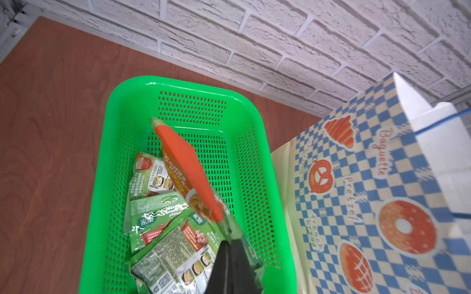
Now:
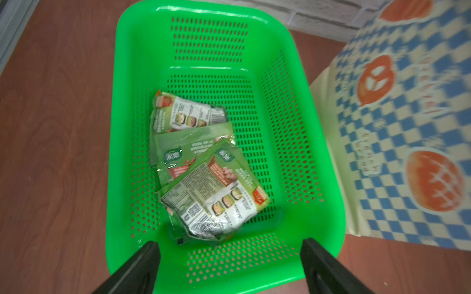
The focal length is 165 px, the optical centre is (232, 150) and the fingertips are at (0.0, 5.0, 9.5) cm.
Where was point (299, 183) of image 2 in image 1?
[261, 246]
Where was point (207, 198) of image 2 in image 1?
[178, 266]
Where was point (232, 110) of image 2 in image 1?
[208, 169]
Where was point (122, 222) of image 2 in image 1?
out of view
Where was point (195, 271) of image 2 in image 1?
out of view
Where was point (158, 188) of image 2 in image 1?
[129, 256]
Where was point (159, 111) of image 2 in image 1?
[138, 174]
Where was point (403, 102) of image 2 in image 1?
[337, 203]
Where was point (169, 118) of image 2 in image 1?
[148, 181]
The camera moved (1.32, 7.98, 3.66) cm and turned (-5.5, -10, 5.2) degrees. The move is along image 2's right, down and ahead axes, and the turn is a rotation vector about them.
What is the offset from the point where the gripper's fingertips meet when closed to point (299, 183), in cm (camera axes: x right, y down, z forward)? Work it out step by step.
Same point in image 1: (261, 246)
Lens distortion: small, but non-square pixels can throw off triangulation
Depth by eye: about 25.9 cm
Right of the camera: about 10.6 cm
Down from the camera: about 4.8 cm
From the fingertips = (right, down, depth) - fingertips = (10.6, 4.8, 25.9) - (0.0, 5.0, 9.5) = (10.6, -0.2, 16.4) cm
Between the fingers? no
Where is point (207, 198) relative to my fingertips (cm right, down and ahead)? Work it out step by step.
Same point in image 1: (178, 266)
Lens distortion: small, but non-square pixels can throw off triangulation
Depth by eye: about 23.3 cm
Right of the camera: about -3.4 cm
Down from the camera: about 6.3 cm
From the fingertips = (right, down, depth) - fingertips = (-3.4, 6.3, 23.3) - (0.0, 5.0, 9.5) = (-3.4, 1.3, 13.8) cm
Between the fingers? no
